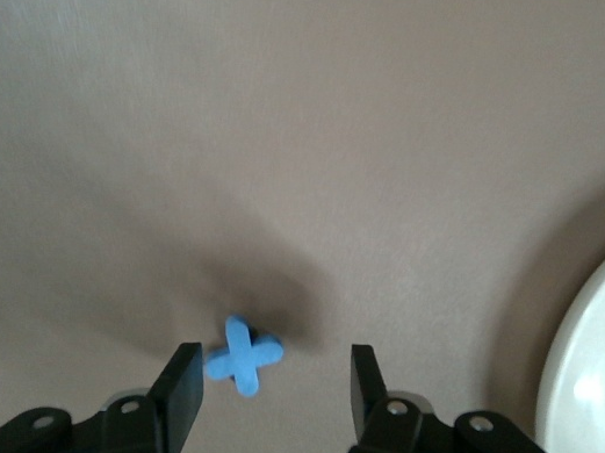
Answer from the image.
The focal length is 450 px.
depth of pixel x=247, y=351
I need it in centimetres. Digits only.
16.7
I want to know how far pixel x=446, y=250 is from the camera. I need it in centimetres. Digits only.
18.3
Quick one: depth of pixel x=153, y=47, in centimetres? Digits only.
15.7
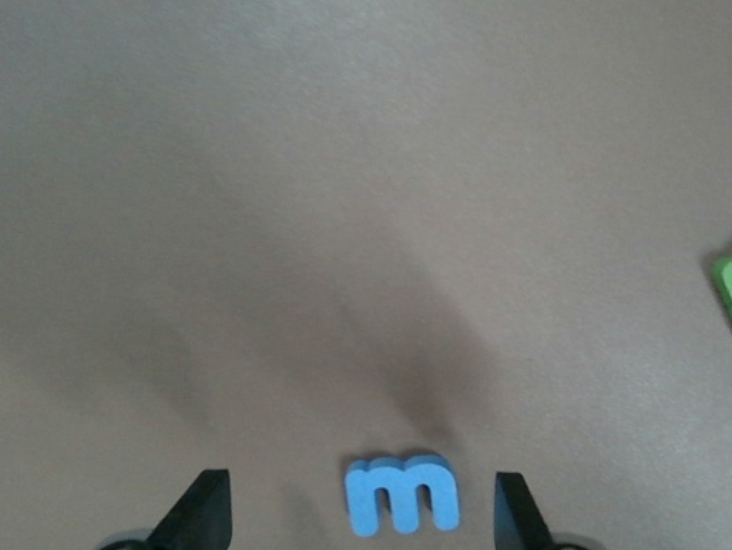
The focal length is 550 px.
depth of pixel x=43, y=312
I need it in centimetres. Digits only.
19.5
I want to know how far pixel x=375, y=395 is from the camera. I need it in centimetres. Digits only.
18.4
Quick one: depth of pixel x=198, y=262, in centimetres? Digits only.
18.7
